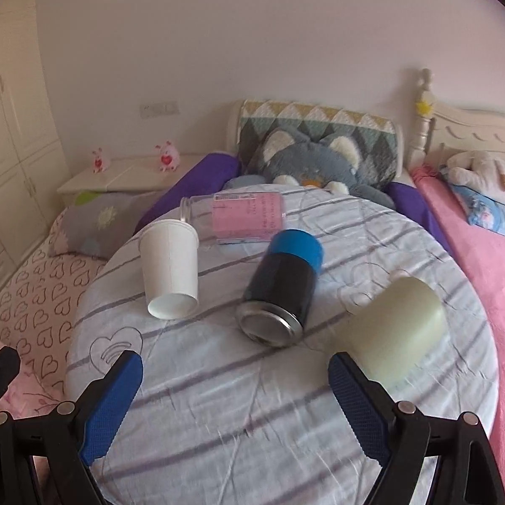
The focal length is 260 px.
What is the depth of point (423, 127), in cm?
74.8
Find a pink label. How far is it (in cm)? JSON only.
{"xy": [242, 216], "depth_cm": 31.3}
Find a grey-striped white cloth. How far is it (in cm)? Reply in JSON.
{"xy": [235, 444], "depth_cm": 18.1}
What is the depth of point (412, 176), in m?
0.876
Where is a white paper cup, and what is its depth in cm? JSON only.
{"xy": [169, 243], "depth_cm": 26.5}
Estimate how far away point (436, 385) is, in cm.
18.7
